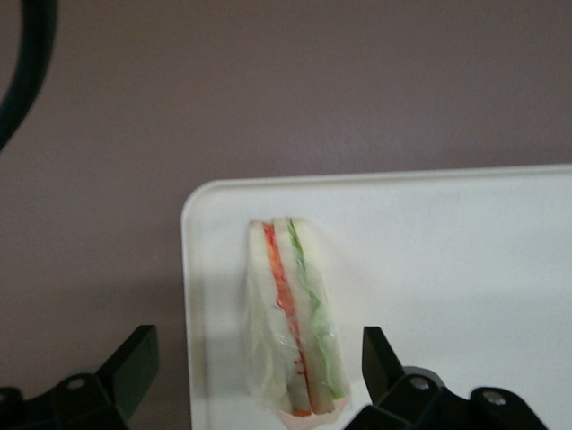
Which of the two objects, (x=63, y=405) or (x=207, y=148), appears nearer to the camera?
(x=63, y=405)

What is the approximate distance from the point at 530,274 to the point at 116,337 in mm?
350

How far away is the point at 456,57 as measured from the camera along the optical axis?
289mm

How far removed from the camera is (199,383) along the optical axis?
28.4cm

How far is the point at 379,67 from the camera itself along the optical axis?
290 millimetres

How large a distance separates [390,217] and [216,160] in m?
0.152

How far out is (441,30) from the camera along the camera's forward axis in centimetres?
29.0

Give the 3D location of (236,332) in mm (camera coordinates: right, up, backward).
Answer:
(-41, -97, -286)

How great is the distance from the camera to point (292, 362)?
0.245 m

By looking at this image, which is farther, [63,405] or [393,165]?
[393,165]

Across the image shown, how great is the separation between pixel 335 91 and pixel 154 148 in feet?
0.523

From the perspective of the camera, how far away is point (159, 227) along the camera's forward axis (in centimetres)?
29.3

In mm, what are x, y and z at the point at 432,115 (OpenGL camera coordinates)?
(122, 82, -288)

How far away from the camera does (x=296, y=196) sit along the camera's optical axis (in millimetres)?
289

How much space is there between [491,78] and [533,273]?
16.5 centimetres

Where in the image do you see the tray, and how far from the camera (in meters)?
[448, 270], 0.285 meters

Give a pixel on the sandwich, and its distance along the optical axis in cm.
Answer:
(291,314), 26.5 cm

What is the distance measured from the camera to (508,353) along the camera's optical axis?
0.928 feet
